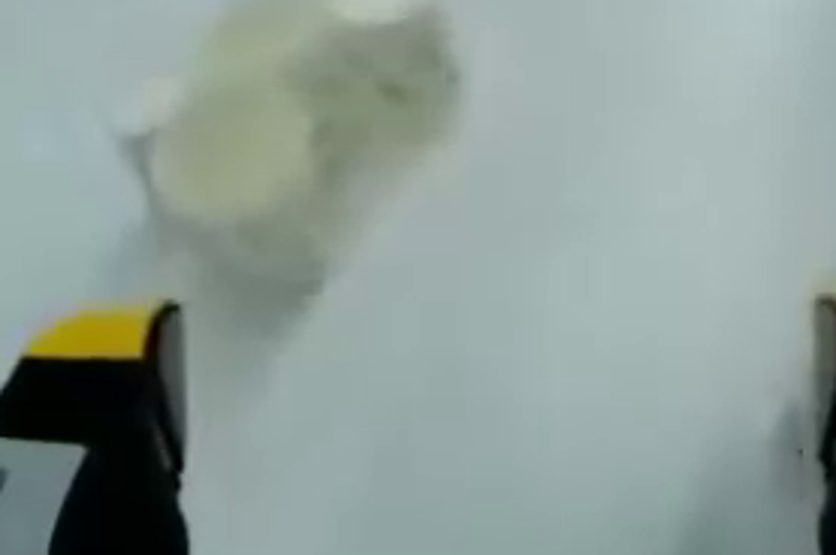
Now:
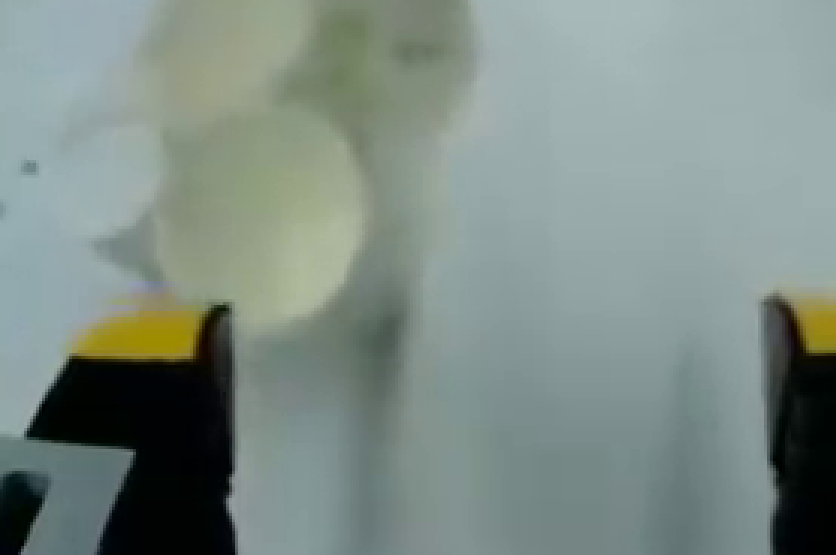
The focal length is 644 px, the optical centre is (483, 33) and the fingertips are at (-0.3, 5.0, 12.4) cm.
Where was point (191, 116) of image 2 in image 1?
[214, 76]
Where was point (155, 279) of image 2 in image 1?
[147, 179]
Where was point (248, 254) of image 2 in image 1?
[213, 170]
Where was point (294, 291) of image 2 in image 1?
[228, 197]
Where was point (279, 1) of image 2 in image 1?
[307, 20]
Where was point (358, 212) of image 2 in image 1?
[295, 168]
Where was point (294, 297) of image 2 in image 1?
[226, 201]
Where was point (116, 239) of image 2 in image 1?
[135, 138]
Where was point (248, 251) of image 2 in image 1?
[214, 168]
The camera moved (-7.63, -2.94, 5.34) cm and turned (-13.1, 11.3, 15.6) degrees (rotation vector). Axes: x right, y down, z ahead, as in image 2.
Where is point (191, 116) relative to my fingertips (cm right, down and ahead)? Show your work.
In image 1: (214, 76)
Lens distortion: large, but it has little effect on this depth
Without the rotation = (214, 76) rotated by (13.1, -11.3, -15.6) degrees = (55, 23)
Shift in x = 55 - 191 = -136 px
Pixels from centre = 55 - 483 = -428 px
Depth = (focal length * move right - pixels from centre * move ahead) / shift = (644 * (-7.63) - (-428) * 5.34) / (-136) = (-4913.72 - (-2285.52)) / (-136) = -2628.2 / (-136) = 19.3 cm
Right of the camera: about -9.5 cm
Down from the camera: about 2.7 cm
From the fingertips = (right, down, depth) - fingertips = (-9.5, 2.7, 19.3) - (-0.3, 5.0, 12.4) = (-9.2, -2.3, 6.9) cm
Would closing now pinch that exact spot? no
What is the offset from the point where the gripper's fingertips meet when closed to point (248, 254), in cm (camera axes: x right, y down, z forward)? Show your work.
In image 1: (213, 170)
Lens distortion: large, but it has little effect on this depth
Without the rotation = (213, 170) rotated by (13.1, -11.3, -15.6) degrees = (95, 118)
Shift in x = 95 - 248 = -153 px
Pixels from centre = 95 - 483 = -388 px
Depth = (focal length * move right - pixels from centre * move ahead) / shift = (644 * (-7.63) - (-388) * 5.34) / (-153) = (-4913.72 - (-2071.92)) / (-153) = -2841.8 / (-153) = 18.6 cm
Right of the camera: about -7.5 cm
Down from the camera: about 7.0 cm
From the fingertips = (right, down, depth) - fingertips = (-7.5, 7.0, 18.6) - (-0.3, 5.0, 12.4) = (-7.2, 2.0, 6.2) cm
Would closing now pinch that exact spot? no
